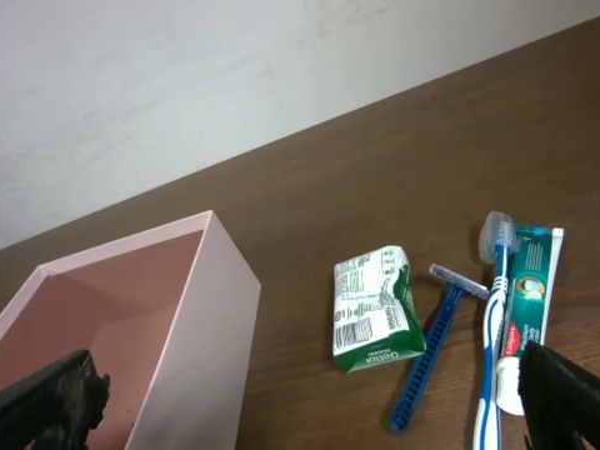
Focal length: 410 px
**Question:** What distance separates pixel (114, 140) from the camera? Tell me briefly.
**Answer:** Depth: 627 millimeters.

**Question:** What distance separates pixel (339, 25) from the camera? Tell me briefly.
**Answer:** Depth: 536 millimeters.

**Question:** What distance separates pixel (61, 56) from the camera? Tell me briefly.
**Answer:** Depth: 554 millimeters.

